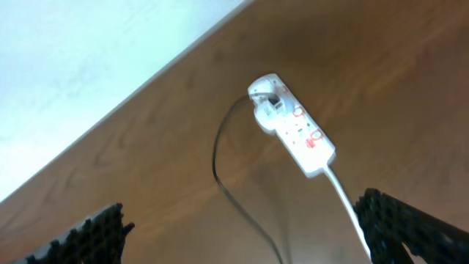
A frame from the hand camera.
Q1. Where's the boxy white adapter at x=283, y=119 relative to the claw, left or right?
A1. right

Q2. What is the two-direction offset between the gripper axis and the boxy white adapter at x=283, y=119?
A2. right: 0.093 m / down: 0.094 m

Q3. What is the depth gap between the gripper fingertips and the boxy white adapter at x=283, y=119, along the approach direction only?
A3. 0.340 m

